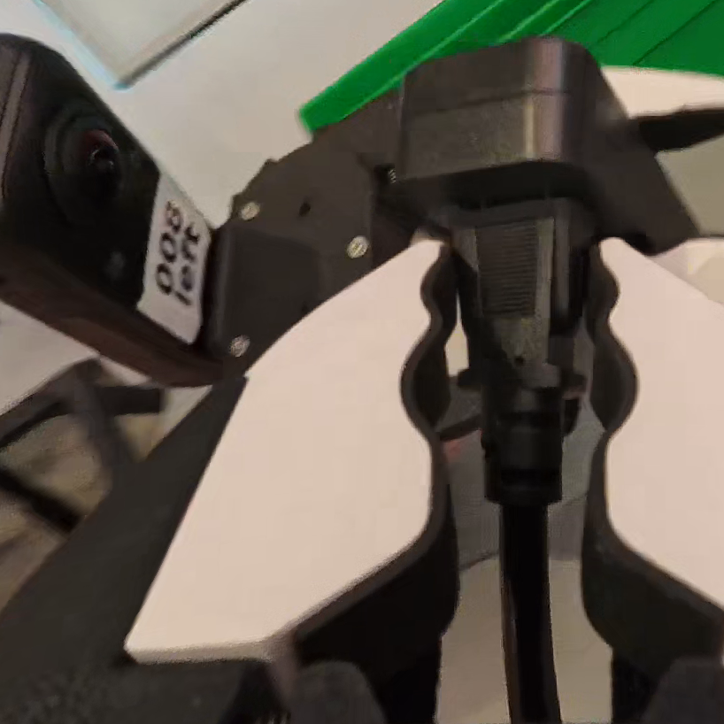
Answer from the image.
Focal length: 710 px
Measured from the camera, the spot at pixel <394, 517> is 7.8 cm away.
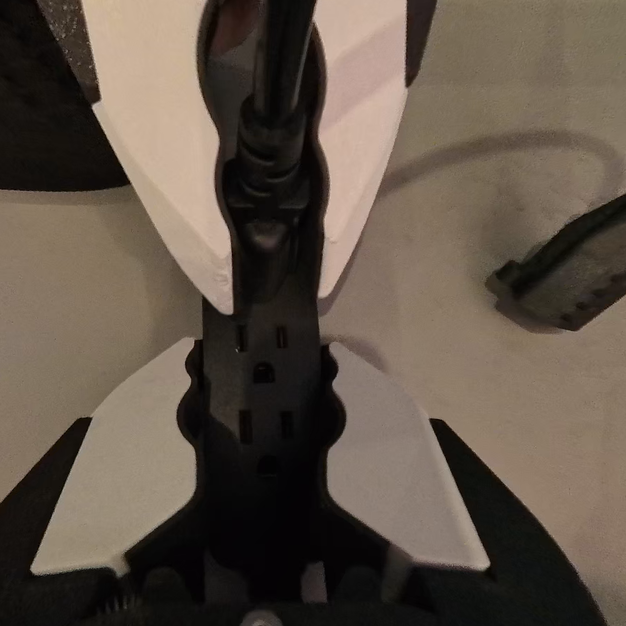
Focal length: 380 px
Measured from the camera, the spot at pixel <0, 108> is 15.2 cm away.
